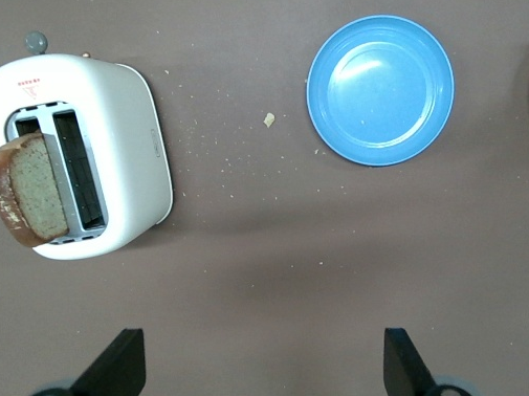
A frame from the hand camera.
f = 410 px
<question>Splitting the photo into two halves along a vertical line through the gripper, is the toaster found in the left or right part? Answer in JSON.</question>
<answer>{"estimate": "left"}</answer>
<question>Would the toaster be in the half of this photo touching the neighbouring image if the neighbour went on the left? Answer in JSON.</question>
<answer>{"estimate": "yes"}</answer>
